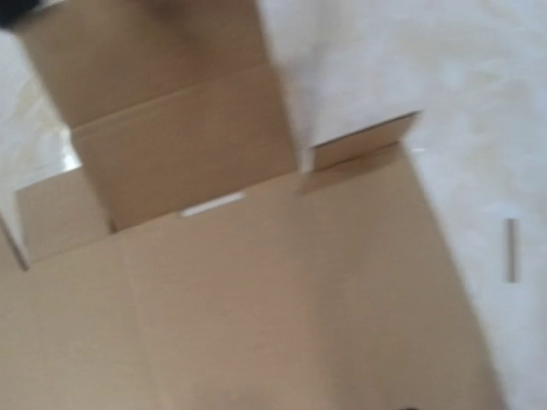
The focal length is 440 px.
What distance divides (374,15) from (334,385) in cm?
18.8

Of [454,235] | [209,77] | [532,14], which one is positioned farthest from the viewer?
[532,14]

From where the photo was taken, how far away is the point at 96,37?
14.5cm

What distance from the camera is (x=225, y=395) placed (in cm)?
17.8

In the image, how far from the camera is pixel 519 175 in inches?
7.72

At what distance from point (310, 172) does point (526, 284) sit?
114 mm

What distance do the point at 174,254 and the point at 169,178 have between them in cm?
3.4

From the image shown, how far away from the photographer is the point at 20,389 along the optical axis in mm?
181

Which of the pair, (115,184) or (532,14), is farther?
(532,14)

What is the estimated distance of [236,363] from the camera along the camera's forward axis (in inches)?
7.14

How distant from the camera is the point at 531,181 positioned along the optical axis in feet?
0.640

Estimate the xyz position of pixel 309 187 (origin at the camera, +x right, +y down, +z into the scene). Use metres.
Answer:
(0.019, -0.008, 0.200)

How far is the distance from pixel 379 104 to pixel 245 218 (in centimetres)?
8.6

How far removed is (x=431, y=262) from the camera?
0.188 meters

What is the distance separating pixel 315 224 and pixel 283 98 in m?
0.057

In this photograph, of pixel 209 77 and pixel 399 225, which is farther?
pixel 399 225

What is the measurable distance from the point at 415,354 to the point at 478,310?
3.5cm

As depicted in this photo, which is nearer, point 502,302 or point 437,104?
point 502,302

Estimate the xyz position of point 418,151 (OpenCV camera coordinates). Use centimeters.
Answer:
(7.1, -2.6, 20.2)

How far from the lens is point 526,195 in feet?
0.635

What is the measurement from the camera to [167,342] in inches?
7.27

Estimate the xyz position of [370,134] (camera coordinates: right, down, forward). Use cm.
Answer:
(4.1, -2.8, 17.2)

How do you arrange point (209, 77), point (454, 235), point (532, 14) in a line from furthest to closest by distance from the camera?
point (532, 14)
point (454, 235)
point (209, 77)
